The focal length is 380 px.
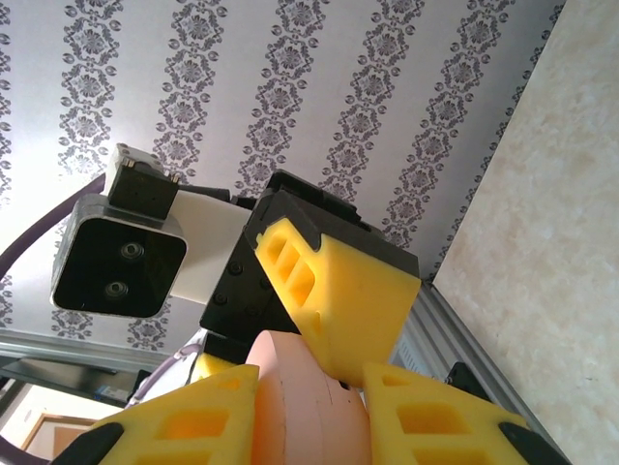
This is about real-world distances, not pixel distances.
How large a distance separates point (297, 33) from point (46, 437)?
4.453 m

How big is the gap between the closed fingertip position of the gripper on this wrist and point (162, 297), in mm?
90

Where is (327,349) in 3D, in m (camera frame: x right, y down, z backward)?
(0.004, 0.028, -0.095)

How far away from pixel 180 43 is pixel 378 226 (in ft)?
1.418

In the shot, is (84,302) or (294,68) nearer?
(84,302)

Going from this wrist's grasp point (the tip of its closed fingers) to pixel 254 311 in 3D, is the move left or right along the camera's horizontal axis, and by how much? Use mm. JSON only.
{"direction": "left", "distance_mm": 26}

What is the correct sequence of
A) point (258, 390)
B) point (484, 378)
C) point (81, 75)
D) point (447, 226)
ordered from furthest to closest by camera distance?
point (447, 226), point (81, 75), point (484, 378), point (258, 390)

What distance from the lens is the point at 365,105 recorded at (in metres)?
0.607

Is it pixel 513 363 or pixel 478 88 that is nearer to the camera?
pixel 513 363

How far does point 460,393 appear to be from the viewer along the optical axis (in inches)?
2.87

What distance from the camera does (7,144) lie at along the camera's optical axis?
1.881 ft

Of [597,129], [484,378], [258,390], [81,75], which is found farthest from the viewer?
[81,75]

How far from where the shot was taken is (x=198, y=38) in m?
0.544

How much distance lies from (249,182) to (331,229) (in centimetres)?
53.4

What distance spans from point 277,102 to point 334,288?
53.9cm

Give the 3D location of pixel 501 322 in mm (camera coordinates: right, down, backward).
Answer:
(252, 112, -497)

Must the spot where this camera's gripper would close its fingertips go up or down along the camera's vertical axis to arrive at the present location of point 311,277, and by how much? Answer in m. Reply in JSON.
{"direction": "up", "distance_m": 0.023}

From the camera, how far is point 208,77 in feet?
1.856

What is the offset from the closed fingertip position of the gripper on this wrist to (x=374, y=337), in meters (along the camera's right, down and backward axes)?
(0.017, -0.008, -0.009)

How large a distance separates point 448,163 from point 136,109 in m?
0.515

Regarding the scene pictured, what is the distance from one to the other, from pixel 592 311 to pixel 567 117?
24.0 cm

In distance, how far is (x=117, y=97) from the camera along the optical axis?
1.849 ft

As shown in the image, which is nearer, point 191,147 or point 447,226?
point 191,147

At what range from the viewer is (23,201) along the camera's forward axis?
610mm

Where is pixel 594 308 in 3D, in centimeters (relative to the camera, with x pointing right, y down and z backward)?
(28.7, 7.2, -37.9)

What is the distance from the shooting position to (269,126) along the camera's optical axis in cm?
60.5

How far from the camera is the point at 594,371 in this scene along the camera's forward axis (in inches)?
14.37
